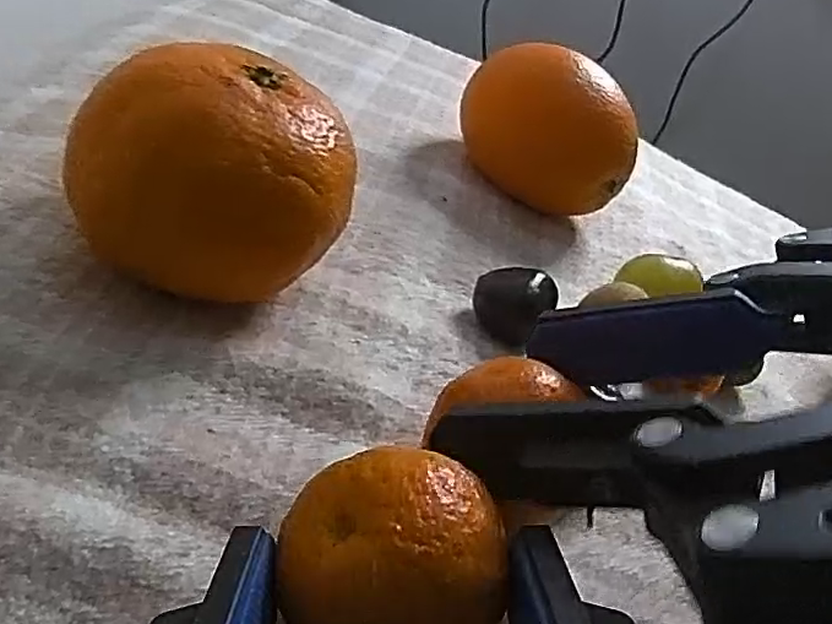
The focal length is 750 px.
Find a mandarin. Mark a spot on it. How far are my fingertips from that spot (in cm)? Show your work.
Where the fingertips would meet: at (390, 549), depth ≈ 13.1 cm
Mandarin: at (391, 562), depth ≈ 10.9 cm
Forward = object depth − fingertip depth = 10.9 − 13.1 = -2.2 cm
Right of the fingertips ≈ 0.0 cm
Down from the fingertips ≈ -0.4 cm
Distance = √(forward² + right² + down²) = √((-2.2)² + 0.0² + (-0.4)²) = 2.2 cm
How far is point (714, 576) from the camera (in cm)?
7.7
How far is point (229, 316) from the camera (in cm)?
18.5
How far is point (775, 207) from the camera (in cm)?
69.8
